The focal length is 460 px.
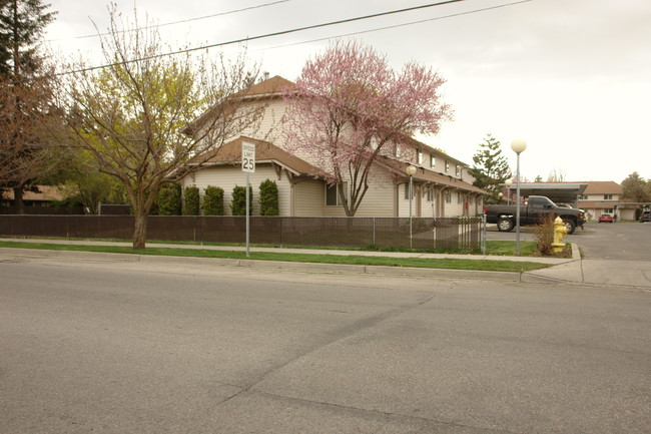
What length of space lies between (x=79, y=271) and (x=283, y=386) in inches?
375

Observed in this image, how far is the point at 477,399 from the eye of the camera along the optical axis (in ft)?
12.1

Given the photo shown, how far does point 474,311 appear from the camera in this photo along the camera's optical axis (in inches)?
270

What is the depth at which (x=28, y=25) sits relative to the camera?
31.3 metres

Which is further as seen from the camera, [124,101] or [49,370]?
[124,101]

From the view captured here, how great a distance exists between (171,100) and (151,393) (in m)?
12.9

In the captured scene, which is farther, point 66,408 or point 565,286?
point 565,286

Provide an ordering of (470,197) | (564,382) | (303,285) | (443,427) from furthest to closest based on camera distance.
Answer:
(470,197) > (303,285) > (564,382) > (443,427)

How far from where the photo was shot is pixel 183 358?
4688 millimetres

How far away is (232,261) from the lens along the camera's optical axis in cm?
1314

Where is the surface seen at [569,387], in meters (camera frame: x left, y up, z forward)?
(-2.09, -1.46, 3.91)

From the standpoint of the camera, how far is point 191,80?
15492 millimetres

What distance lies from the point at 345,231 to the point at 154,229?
8.70 metres

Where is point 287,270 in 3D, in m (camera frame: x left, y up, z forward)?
(1.00, -1.41, 12.09)

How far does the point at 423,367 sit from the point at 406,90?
55.6ft

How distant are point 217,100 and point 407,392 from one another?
519 inches

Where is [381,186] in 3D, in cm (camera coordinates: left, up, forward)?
(-278, 150, 2284)

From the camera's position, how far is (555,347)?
504cm

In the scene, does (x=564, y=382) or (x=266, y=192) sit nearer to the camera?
(x=564, y=382)

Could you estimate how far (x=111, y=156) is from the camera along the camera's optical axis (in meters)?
15.2

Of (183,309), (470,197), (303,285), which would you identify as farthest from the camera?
(470,197)

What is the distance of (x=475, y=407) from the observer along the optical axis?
11.6ft

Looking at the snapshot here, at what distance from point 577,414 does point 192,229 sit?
54.9ft
